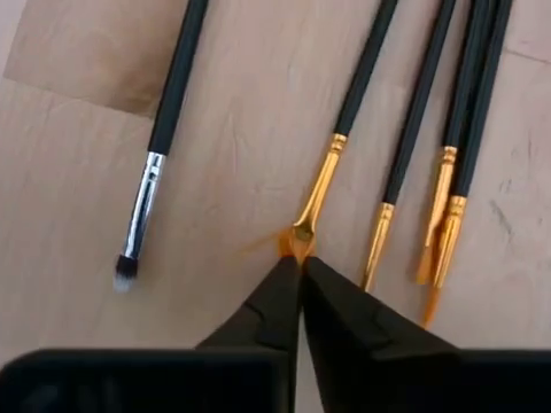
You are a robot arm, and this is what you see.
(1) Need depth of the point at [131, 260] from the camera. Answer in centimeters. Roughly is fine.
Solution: 10 centimeters.
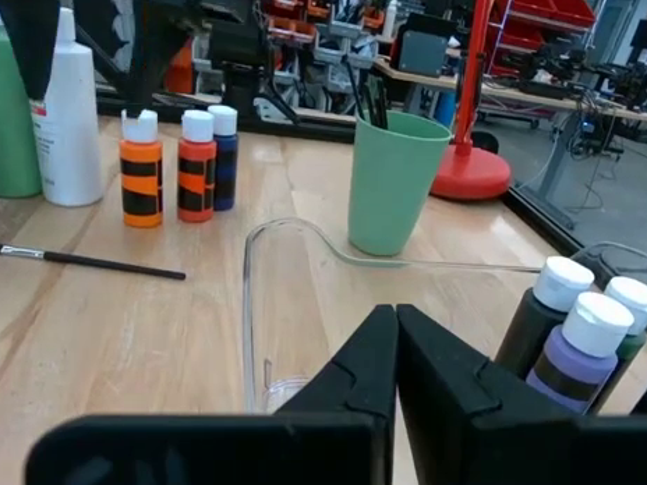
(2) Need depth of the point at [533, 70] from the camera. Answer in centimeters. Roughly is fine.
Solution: 245 centimeters.
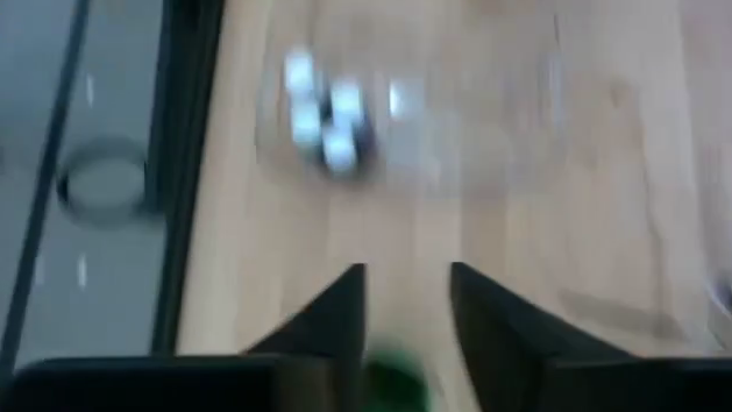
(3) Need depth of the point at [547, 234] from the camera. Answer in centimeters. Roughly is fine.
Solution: 38 centimeters.
